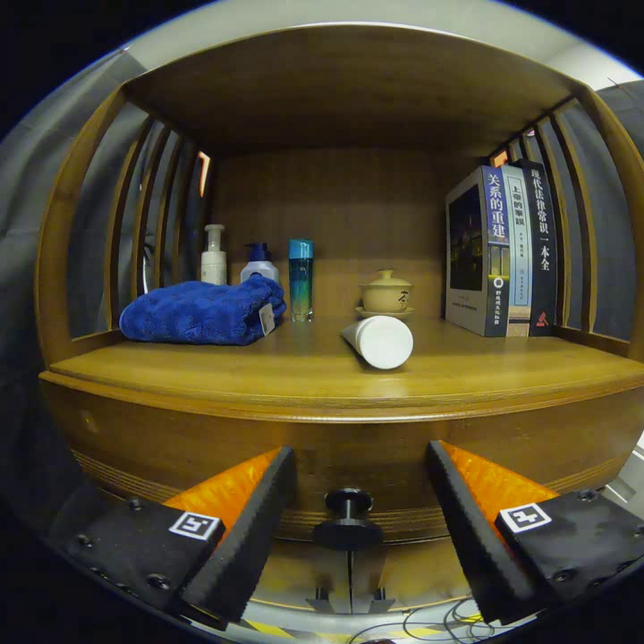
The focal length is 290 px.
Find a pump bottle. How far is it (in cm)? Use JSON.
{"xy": [214, 257], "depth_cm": 46.0}
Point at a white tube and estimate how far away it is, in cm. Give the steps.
Pixel: (379, 341)
Opposite edges: (357, 355), (409, 328)
Size in pixels = sqrt((409 - 357)^2 + (355 - 328)^2) = 59 px
True size: about 4.1 cm
Depth = focal length * true size / size in pixels = 290 * 4.1 / 59 = 20.2 cm
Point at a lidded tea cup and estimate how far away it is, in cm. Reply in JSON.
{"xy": [386, 292], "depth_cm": 44.7}
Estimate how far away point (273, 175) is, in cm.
48.4
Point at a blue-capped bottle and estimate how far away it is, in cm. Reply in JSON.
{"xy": [259, 262], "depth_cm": 46.8}
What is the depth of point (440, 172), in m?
0.481
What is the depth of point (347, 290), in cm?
52.8
